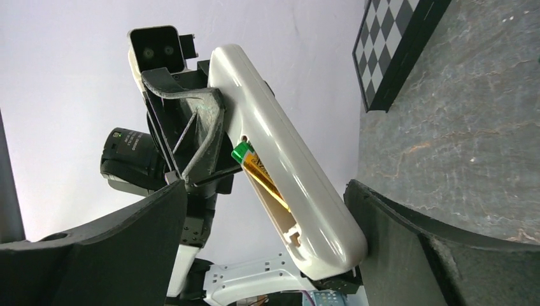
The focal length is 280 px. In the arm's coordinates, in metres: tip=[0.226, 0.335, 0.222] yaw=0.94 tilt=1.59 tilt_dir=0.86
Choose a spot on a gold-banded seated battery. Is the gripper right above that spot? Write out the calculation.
Gold-banded seated battery: pixel (244, 154)
Spot straight below the gripper: (265, 184)
Error right in the picture ≈ 0.005 m (measured in the arm's xy plane; from this camera angle, the point appears left of the landing spot)
Error up in the picture ≈ -0.019 m (measured in the arm's xy plane; from this camera angle, the point appears above the landing spot)
Picture right, in the arm's axes = (cos(yaw), sin(yaw)) = (cos(0.94), sin(0.94)) = (0.590, 0.808)
Picture up, in the arm's axes = (-sin(yaw), cos(yaw)) = (-0.808, 0.590)
Move = error right × picture right + error up × picture up = 0.005 × (0.590, 0.808) + (-0.019) × (-0.808, 0.590) = (0.018, -0.007) m
Goal = tip + move = (0.226, 0.335) + (0.018, -0.007) = (0.244, 0.328) m
Length of the move = √(0.018² + (-0.007)²) = 0.019 m
Lined up (within 0.02 m)? 0.019 < 0.02, so yes
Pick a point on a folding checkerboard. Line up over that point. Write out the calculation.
Folding checkerboard: pixel (400, 21)
Spot straight below the gripper: (265, 184)
Error right in the picture ≈ 0.284 m
Error up in the picture ≈ 0.021 m
Picture right, in the arm's axes = (cos(yaw), sin(yaw)) = (cos(0.94), sin(0.94)) = (0.590, 0.808)
Picture up, in the arm's axes = (-sin(yaw), cos(yaw)) = (-0.808, 0.590)
Move = error right × picture right + error up × picture up = 0.284 × (0.590, 0.808) + 0.021 × (-0.808, 0.590) = (0.151, 0.242) m
Goal = tip + move = (0.226, 0.335) + (0.151, 0.242) = (0.377, 0.577) m
Length of the move = √(0.151² + 0.242²) = 0.285 m
Lined up before moving (within 0.02 m)? 0.285 ≥ 0.02, so no
